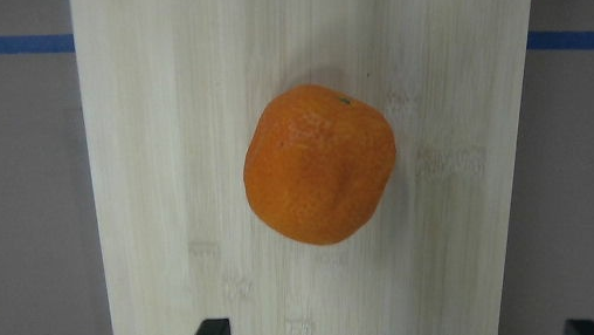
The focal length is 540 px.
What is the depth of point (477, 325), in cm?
29.1
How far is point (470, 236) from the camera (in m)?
0.28
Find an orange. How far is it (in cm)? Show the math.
Pixel: (322, 150)
Opposite edges: (288, 235), (346, 95)
Apparent span = √((346 - 288)² + (235 - 95)²) = 152 px
Actual span ≈ 6.4 cm
Distance = focal length · actual span / apparent span = 540 · 6.4 / 152 = 22.7 cm
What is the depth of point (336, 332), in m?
0.29
